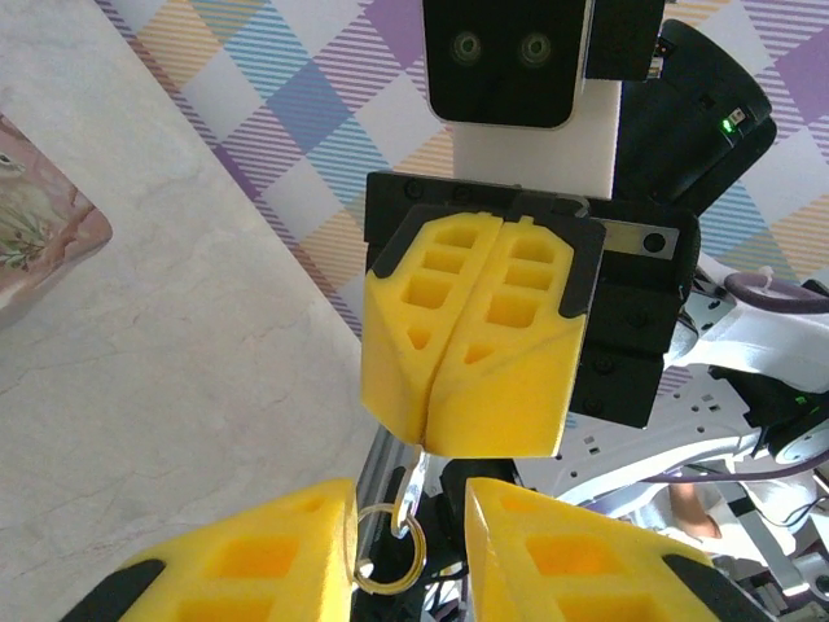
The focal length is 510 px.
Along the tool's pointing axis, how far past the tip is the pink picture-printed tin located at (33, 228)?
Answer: 173 millimetres
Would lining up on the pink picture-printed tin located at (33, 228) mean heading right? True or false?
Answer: false
